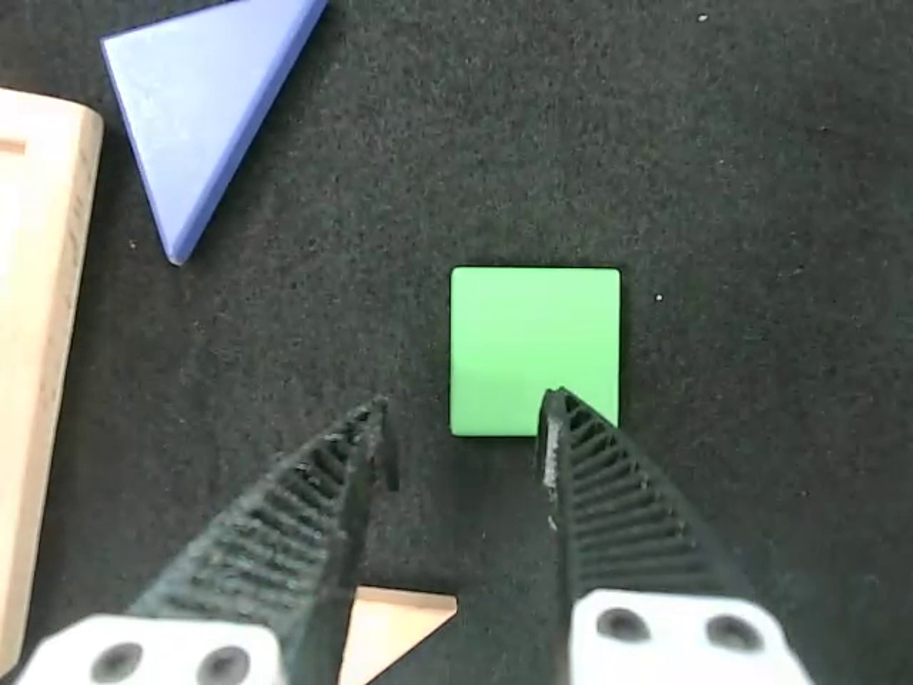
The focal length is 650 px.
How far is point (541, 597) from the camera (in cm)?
14.4
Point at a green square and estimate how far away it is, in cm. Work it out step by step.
Position in the image: (534, 331)
Edge pixels: (452, 351), (619, 353)
Size in pixels = sqrt((619 - 452)^2 + (353 - 351)^2) = 167 px
Physical size ≈ 3.5 cm
Depth = focal length * physical size / size in pixels = 650 * 3.5 / 167 = 13.6 cm
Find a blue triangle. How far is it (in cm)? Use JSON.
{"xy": [197, 77], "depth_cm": 13.5}
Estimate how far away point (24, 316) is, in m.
0.136
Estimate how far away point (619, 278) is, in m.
0.144
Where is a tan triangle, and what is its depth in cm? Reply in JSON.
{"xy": [391, 620], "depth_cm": 13.9}
